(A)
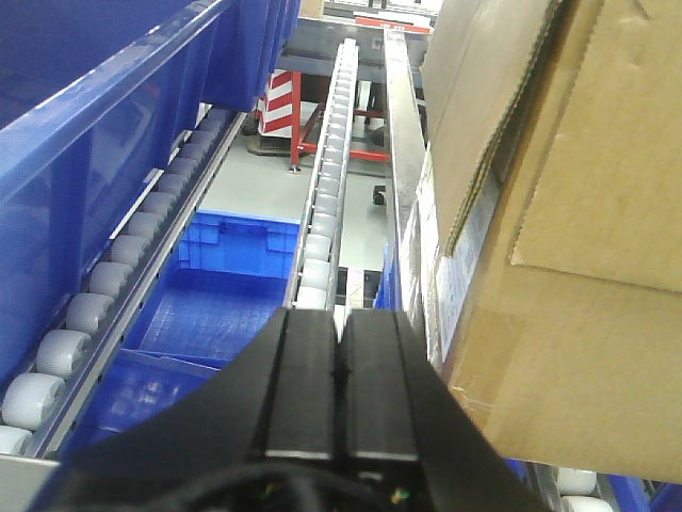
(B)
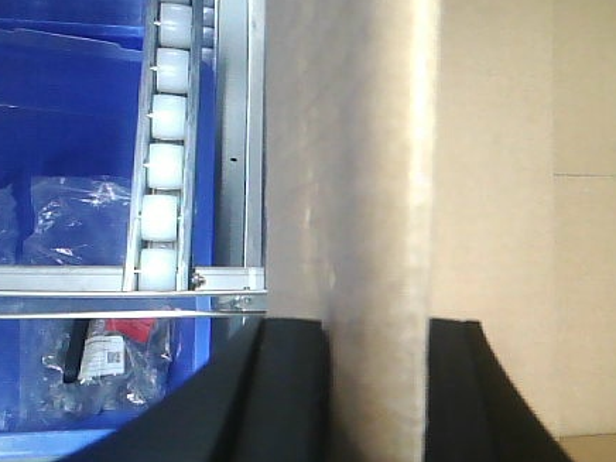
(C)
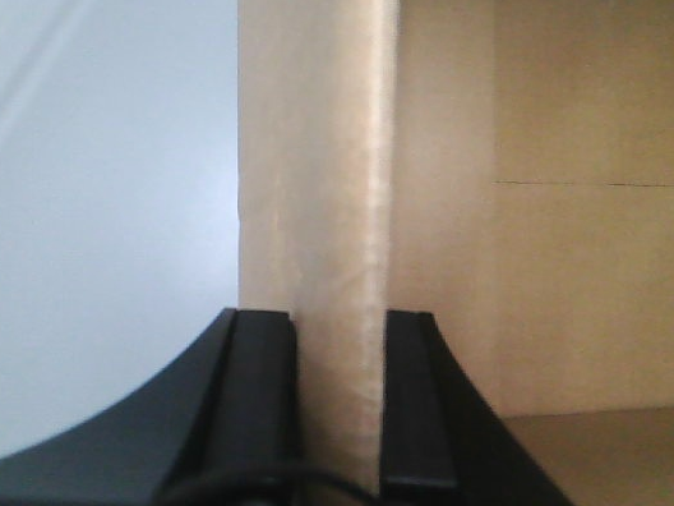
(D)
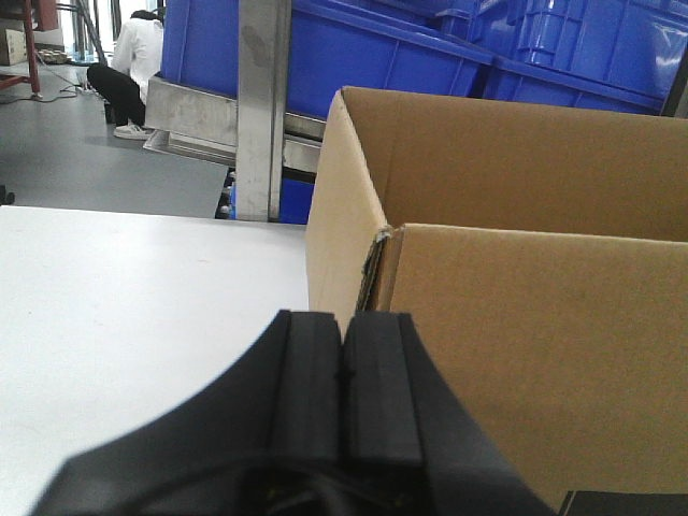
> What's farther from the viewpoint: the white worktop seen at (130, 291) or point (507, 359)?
white worktop seen at (130, 291)
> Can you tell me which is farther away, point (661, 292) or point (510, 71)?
point (510, 71)
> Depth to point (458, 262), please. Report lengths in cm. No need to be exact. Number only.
21
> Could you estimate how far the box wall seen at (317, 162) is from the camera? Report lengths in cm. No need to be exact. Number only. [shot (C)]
11
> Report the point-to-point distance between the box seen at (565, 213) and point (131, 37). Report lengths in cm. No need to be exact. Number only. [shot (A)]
54
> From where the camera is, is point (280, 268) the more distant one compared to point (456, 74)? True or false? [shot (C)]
false
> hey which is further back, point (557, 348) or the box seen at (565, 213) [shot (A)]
point (557, 348)
